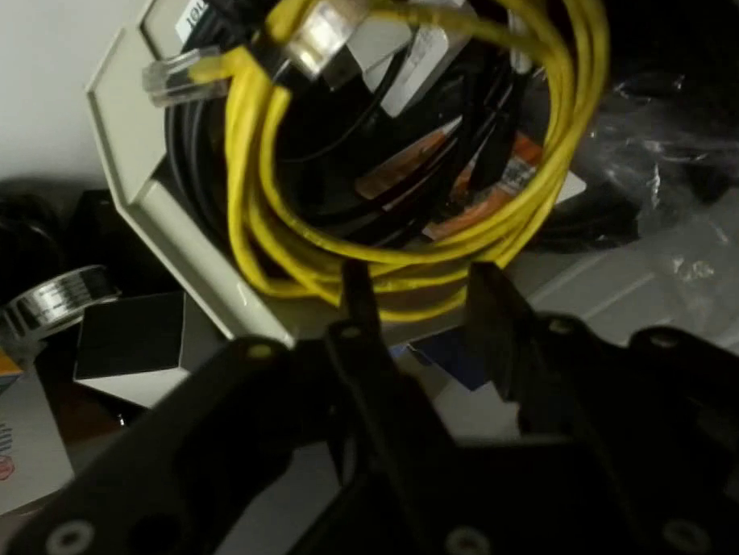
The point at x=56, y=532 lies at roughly 7.2 centimeters from the camera.
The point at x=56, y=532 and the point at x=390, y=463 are 4.3 centimeters apart.
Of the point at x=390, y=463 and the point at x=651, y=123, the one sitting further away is the point at x=651, y=123.
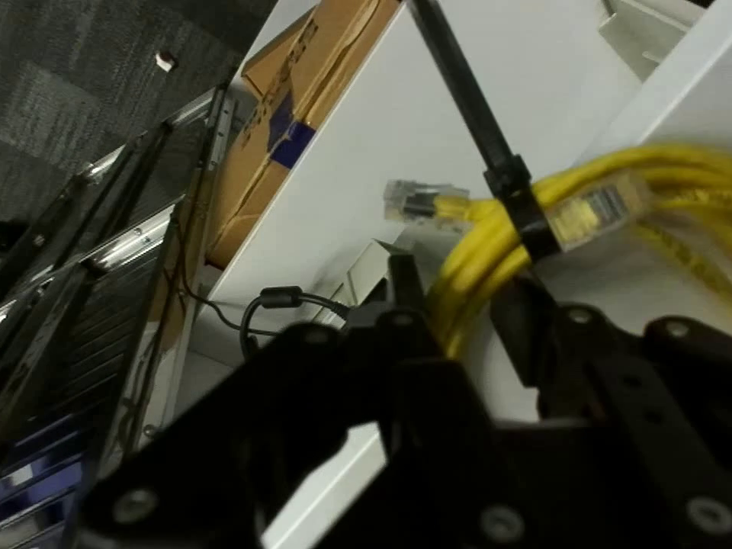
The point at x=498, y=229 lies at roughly 15.1 centimeters from the camera.
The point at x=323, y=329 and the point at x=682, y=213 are 11.6 centimeters apart.
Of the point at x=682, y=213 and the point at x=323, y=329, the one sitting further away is the point at x=682, y=213.
